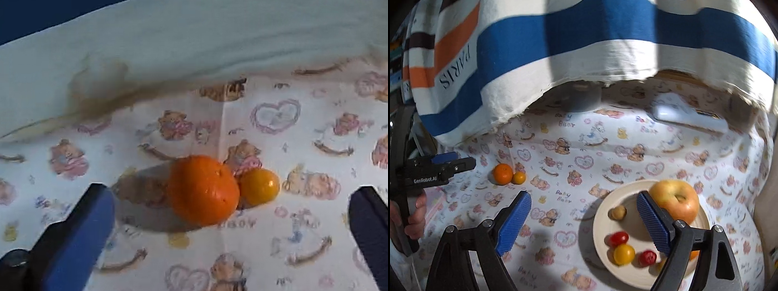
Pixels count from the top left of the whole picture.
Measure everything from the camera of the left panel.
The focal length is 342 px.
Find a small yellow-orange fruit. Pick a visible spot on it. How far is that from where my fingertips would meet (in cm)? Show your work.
Where the fingertips would meet: at (228, 184), depth ≈ 13.1 cm
Small yellow-orange fruit: at (258, 186), depth ≈ 24.0 cm
Forward = object depth - fingertip depth = 24.0 - 13.1 = 10.9 cm
Right of the fingertips ≈ 2.2 cm
Down from the fingertips ≈ 3.1 cm
Distance = √(forward² + right² + down²) = √(10.9² + 2.2² + 3.1²) = 11.5 cm
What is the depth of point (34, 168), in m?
0.227
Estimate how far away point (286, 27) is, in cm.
13.1
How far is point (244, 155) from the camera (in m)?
0.259
